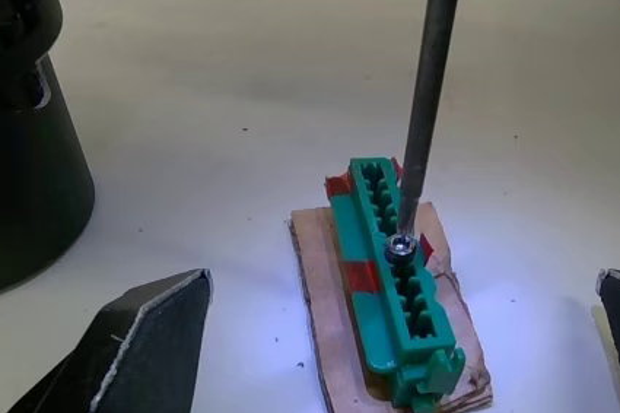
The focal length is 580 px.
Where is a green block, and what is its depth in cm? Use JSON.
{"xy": [406, 332], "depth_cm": 8.5}
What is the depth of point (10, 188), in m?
0.096
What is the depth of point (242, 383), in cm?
9.7
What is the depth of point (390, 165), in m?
0.111
